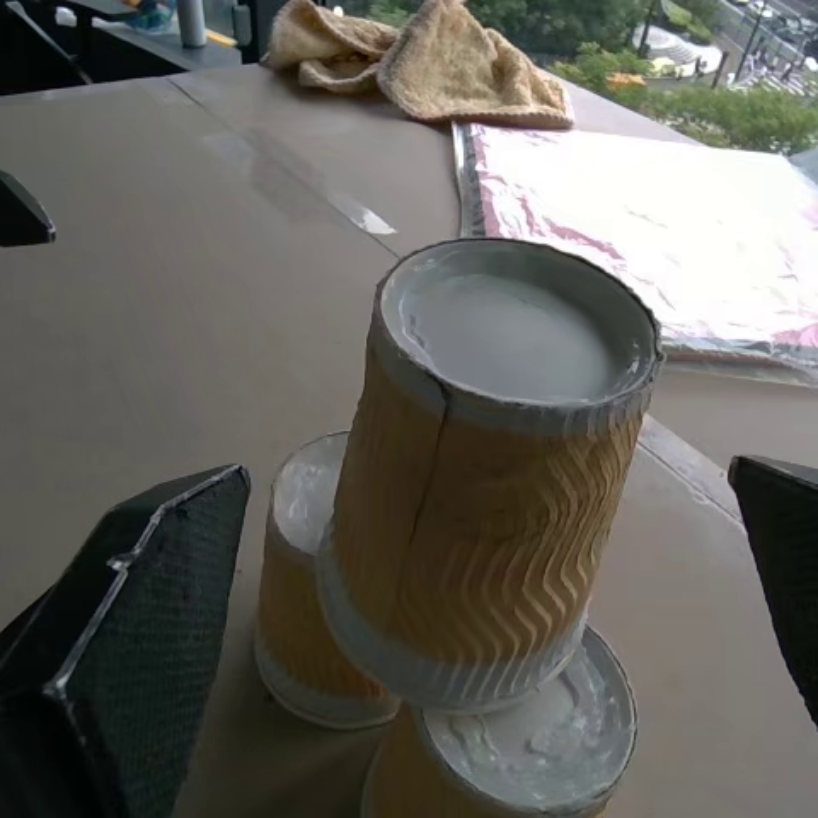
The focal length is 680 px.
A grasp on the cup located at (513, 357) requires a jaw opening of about 50 millimetres.
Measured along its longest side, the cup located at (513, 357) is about 96 millimetres.
